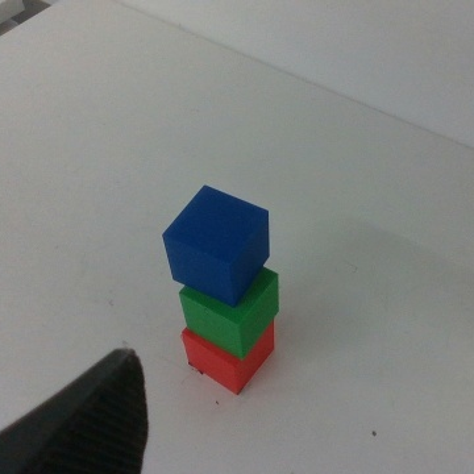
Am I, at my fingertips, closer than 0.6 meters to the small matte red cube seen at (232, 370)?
Yes.
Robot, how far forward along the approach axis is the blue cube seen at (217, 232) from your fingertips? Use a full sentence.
The forward distance from the fingertips along the tool axis to the blue cube seen at (217, 232) is 24.9 centimeters.
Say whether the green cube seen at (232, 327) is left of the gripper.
Yes.
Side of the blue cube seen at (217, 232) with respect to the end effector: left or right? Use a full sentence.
Horizontally, the blue cube seen at (217, 232) is offset from the gripper to the left.
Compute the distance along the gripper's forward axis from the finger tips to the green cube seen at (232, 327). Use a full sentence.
The axial distance from the jaws to the green cube seen at (232, 327) is 24.9 centimeters.
